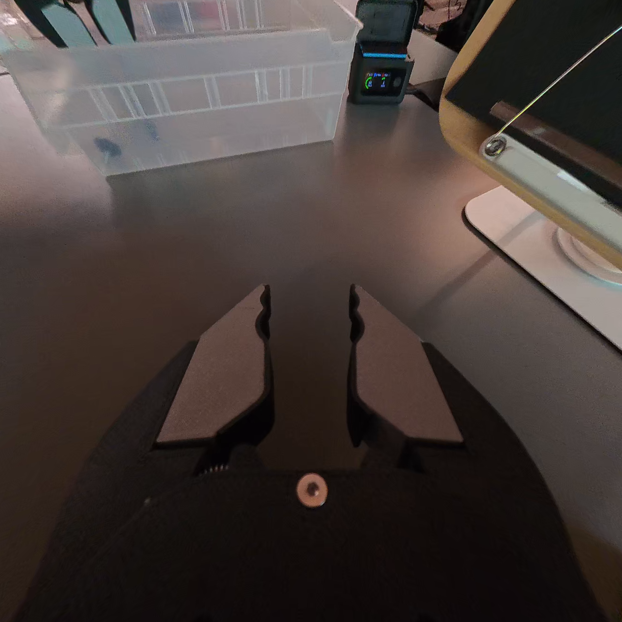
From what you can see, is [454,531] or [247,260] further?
[247,260]

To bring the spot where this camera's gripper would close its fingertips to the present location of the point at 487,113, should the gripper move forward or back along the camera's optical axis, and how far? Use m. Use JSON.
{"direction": "forward", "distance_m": 0.029}

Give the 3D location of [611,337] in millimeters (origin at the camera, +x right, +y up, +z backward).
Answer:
(240, -21, -208)

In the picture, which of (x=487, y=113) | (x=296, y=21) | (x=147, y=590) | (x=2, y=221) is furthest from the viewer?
(x=296, y=21)

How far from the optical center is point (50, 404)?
0.17 meters

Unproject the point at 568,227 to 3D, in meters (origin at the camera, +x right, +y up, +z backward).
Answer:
(0.162, 0.052, -0.164)

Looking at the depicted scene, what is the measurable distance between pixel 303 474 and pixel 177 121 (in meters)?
0.32

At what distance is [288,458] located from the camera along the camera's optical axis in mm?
163

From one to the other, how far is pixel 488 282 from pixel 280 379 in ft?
0.66

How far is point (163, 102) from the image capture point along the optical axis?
236 millimetres

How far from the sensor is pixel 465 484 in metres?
0.05

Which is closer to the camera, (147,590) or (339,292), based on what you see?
(147,590)

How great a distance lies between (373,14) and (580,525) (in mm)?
538

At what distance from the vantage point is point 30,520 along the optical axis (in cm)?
14.3

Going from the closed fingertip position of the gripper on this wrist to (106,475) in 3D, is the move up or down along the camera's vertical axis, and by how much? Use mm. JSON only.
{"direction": "down", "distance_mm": 49}

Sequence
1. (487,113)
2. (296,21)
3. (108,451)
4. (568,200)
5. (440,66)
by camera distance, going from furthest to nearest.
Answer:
(440,66)
(296,21)
(487,113)
(568,200)
(108,451)

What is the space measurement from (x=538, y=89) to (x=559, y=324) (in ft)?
0.56

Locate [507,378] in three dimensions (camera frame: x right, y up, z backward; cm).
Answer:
(14.5, -5.0, -19.3)

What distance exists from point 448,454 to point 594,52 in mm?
235

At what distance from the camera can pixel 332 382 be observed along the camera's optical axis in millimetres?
186

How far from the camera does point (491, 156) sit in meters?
0.17

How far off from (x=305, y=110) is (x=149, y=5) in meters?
0.24

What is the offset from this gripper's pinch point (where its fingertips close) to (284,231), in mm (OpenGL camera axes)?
(-25, 63, -99)

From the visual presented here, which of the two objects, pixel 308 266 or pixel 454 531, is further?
pixel 308 266

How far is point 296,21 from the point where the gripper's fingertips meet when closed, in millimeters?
413

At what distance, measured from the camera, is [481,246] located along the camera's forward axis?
25.4 centimetres

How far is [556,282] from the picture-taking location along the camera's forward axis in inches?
9.14
